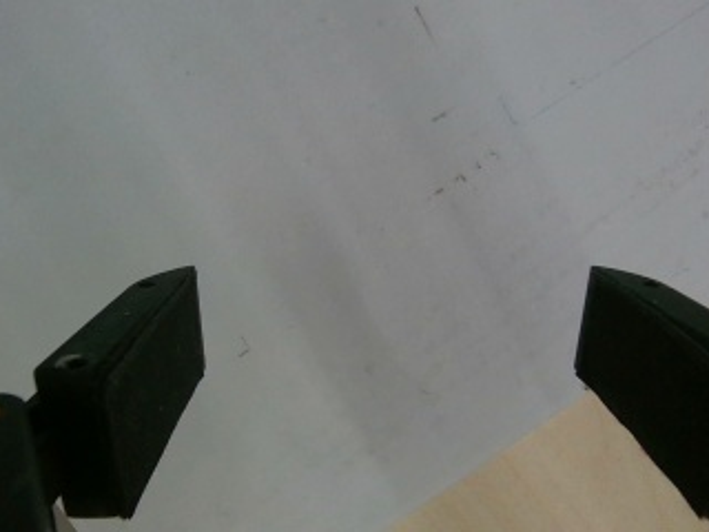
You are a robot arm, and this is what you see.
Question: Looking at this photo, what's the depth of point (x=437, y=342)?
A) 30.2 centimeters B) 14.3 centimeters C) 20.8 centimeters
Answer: C

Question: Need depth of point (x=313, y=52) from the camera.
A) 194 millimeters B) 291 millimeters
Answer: A

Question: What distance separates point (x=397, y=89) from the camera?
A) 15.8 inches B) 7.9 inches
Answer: B

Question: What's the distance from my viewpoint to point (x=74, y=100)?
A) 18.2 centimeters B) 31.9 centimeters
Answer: A

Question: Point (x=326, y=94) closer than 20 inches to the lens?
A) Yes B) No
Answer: A

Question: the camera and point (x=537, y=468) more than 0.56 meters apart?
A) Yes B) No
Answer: B

